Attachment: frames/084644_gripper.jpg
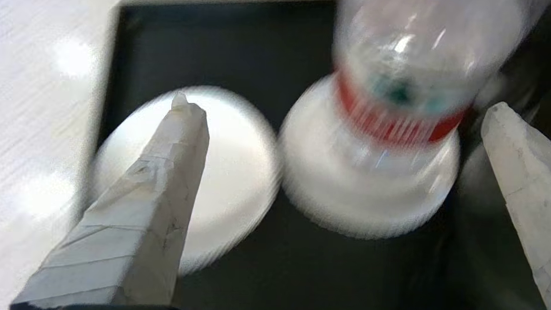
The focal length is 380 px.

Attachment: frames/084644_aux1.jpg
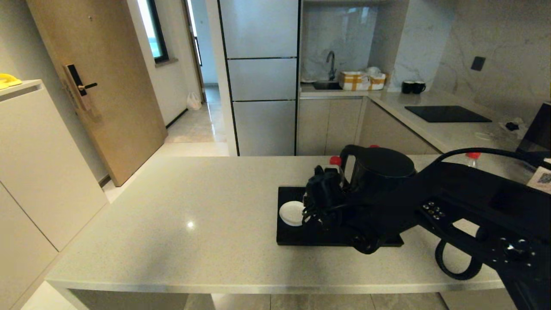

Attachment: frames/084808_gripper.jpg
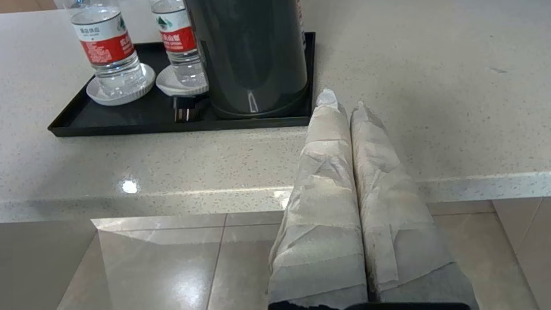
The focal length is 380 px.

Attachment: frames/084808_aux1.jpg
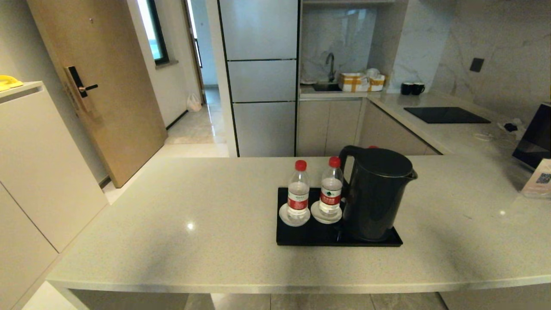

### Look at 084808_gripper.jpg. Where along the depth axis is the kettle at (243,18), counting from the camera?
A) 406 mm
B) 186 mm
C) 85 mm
A

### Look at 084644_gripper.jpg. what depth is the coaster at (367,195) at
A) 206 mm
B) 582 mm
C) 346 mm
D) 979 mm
A

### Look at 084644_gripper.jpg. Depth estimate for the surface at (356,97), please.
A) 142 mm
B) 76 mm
A

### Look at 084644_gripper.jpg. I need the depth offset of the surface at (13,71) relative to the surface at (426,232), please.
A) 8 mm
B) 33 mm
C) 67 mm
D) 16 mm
C

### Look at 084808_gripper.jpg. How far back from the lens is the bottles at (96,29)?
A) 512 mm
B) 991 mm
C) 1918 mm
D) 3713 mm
A

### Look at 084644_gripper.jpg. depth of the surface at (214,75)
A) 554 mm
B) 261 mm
B

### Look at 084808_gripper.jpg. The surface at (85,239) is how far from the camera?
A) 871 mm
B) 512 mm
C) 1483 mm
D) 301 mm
C

